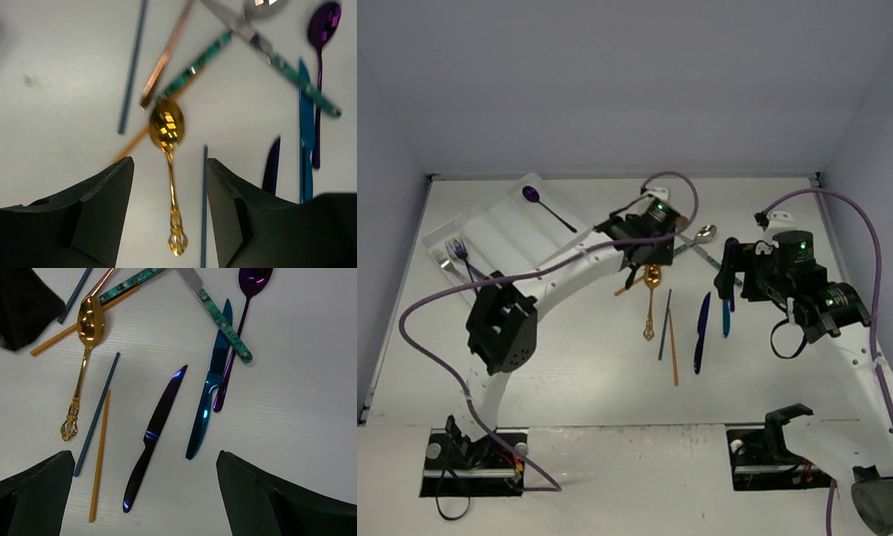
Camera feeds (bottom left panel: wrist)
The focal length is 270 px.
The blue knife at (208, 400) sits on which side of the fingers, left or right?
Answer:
Right.
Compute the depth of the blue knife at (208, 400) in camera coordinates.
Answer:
34.6 centimeters.
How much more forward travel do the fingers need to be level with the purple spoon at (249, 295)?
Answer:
26.0 centimeters.
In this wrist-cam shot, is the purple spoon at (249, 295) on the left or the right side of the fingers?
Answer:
Right.
